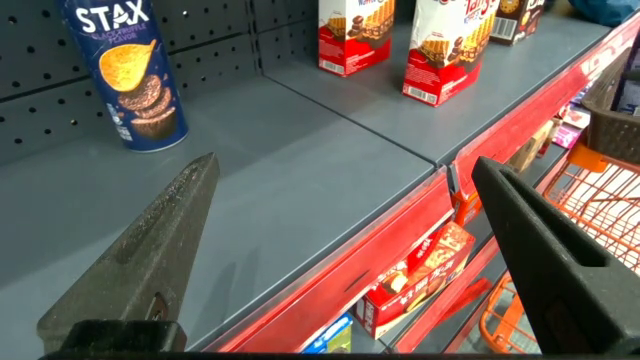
The front-to-back separation from the spot at pixel 587,342 back to the spot at pixel 507,189 is 3 cm.
The camera sees the spot at pixel 334,305 at a depth of 25 cm.
In this image, the spot at pixel 556,104 is behind the spot at pixel 606,294 by roughly 36 cm.
The spot at pixel 334,305 and the spot at pixel 189,237 are 18 cm apart.
